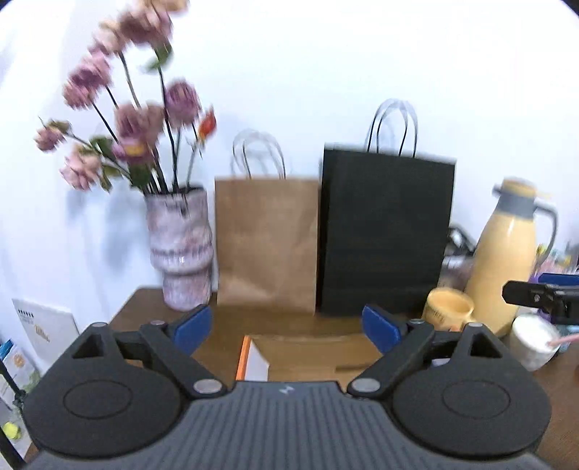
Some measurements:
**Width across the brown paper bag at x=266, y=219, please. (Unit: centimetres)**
20.4 cm

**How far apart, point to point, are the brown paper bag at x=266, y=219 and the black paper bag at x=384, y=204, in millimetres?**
222 mm

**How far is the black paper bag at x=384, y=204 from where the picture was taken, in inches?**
18.0 in

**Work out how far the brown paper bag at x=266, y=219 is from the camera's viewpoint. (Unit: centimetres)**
51.3 cm

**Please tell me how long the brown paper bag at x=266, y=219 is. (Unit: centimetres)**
34.2 cm

